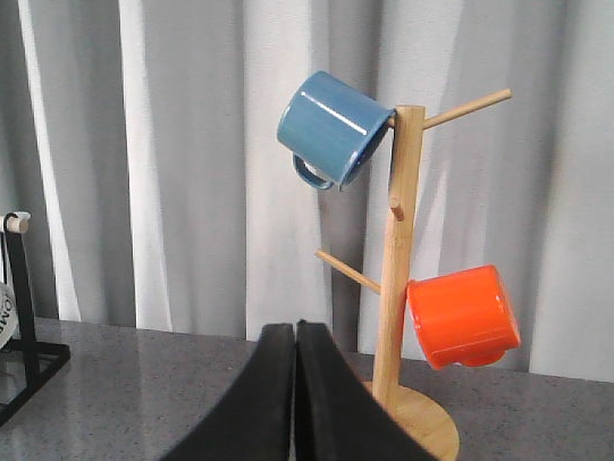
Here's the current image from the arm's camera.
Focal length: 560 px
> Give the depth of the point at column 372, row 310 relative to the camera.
0.623 metres.
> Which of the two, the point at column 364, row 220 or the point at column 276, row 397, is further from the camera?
The point at column 364, row 220.
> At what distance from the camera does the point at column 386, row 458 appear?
0.068 metres.
